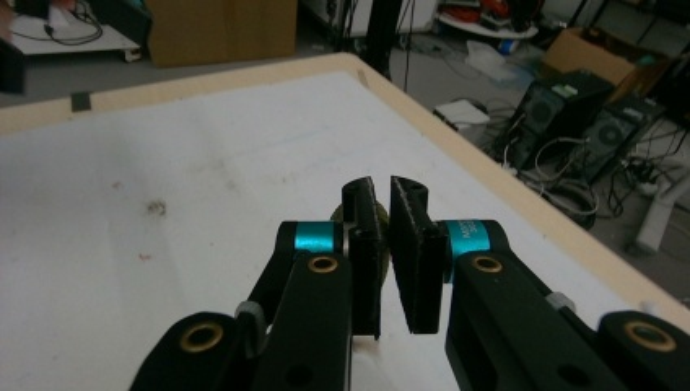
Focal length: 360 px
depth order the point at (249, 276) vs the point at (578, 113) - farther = the point at (578, 113)
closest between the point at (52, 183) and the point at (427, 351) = the point at (427, 351)
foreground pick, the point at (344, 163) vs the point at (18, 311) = the point at (18, 311)
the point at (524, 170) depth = 61.0 in
